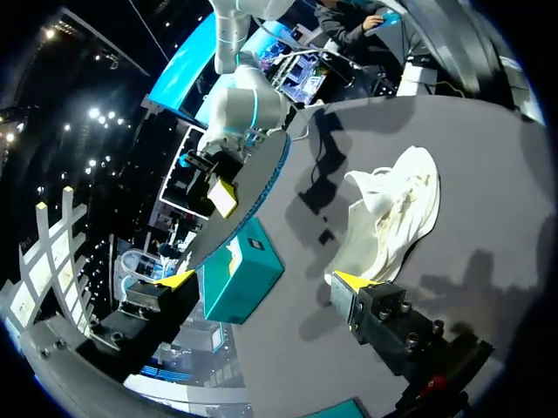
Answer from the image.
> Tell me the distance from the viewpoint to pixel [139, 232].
198.8 inches
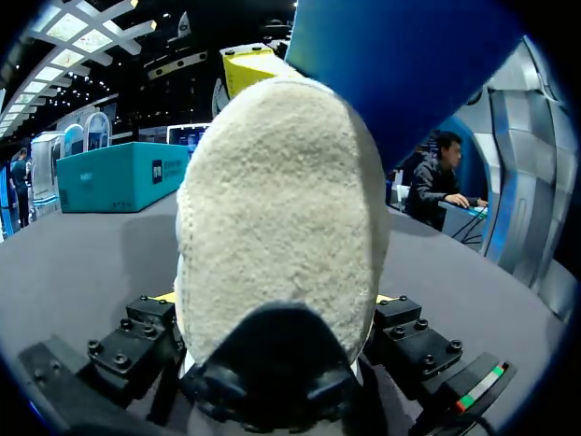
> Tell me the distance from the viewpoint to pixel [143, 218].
11.2 inches
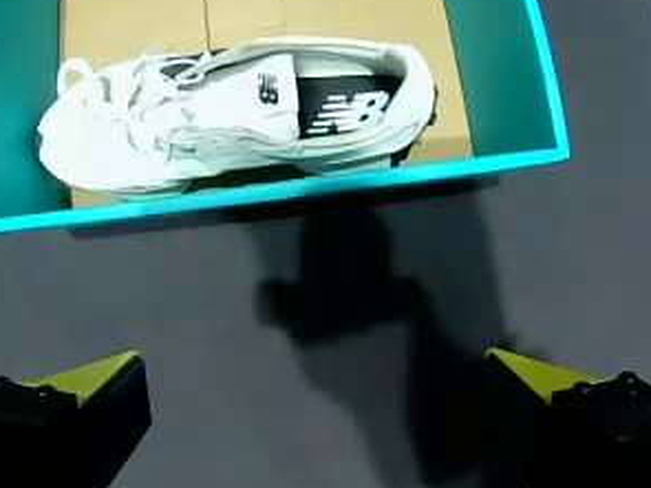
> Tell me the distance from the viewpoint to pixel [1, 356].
14.6 inches
